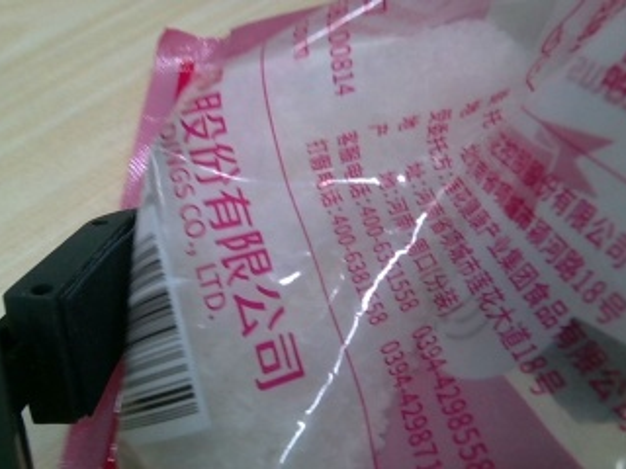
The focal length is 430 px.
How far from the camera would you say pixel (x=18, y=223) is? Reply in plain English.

11.2 centimeters from the camera.

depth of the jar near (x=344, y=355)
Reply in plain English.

I can't tell, because I don't see any jar.

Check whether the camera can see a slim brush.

no

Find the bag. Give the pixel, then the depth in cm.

(x=378, y=255), 7.1 centimeters

